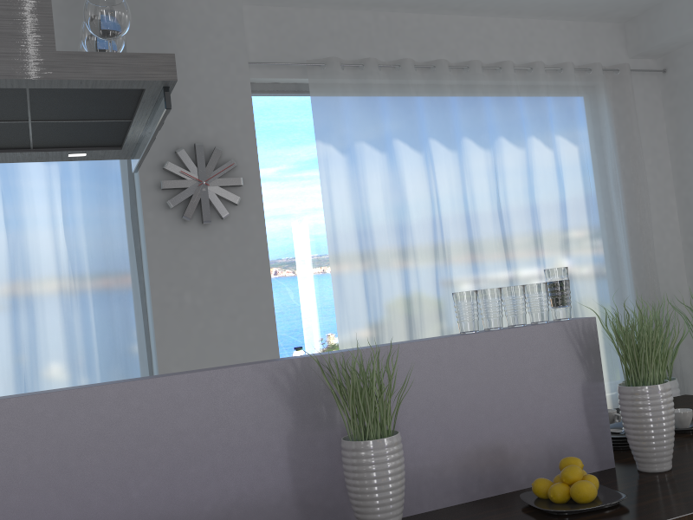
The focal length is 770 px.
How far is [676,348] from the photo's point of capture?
539 cm

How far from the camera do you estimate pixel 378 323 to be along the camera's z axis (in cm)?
524

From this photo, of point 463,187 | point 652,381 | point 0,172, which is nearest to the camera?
point 652,381

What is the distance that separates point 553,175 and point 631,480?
4023 mm

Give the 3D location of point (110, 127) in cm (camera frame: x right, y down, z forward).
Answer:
(-72, -40, 238)

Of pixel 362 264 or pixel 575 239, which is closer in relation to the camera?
pixel 362 264

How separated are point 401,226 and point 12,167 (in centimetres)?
249

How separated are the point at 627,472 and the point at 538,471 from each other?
0.86 feet

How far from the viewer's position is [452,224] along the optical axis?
5.50 metres

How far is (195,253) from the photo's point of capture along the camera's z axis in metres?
4.75

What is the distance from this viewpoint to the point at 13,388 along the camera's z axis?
4.34 m

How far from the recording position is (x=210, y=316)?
474cm

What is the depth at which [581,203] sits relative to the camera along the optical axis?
19.4ft

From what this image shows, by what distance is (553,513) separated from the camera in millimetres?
1847

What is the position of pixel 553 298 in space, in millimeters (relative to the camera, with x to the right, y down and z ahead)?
(616, 115, 2274)

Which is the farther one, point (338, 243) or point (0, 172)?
point (338, 243)

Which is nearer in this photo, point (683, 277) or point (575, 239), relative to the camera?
point (575, 239)

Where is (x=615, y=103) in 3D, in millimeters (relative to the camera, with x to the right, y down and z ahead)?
(2185, -1270, 6192)

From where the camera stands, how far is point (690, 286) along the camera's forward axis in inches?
248

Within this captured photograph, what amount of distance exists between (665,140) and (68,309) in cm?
488

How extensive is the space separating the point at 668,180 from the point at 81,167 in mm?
4620

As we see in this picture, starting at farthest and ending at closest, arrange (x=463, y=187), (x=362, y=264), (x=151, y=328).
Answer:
(x=463, y=187), (x=362, y=264), (x=151, y=328)

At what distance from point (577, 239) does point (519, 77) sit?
4.36 feet
